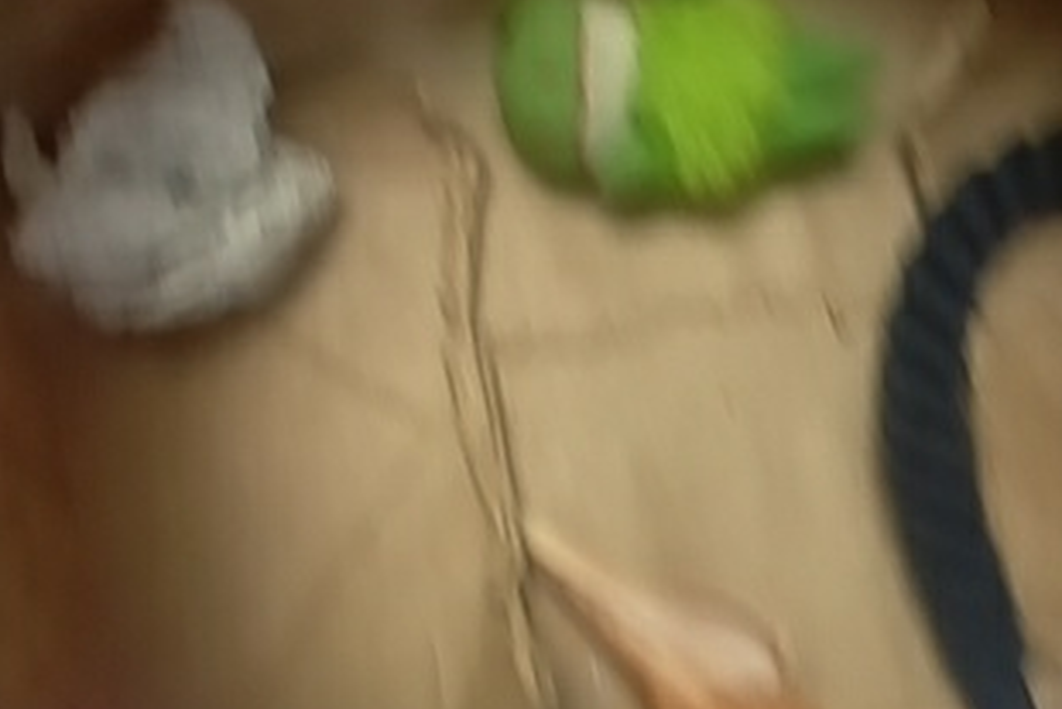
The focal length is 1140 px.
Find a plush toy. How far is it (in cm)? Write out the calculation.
Pixel: (676, 90)
Opposite edges: (498, 73), (868, 73)
Size in the image = 868 - 498 = 370 px
Physical size ≈ 7.9 cm
Distance from the camera = focal length · physical size / size in the image = 1140 · 7.9 / 370 = 24.3 cm
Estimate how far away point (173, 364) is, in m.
0.25
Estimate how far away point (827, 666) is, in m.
0.24
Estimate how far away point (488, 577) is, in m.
0.24
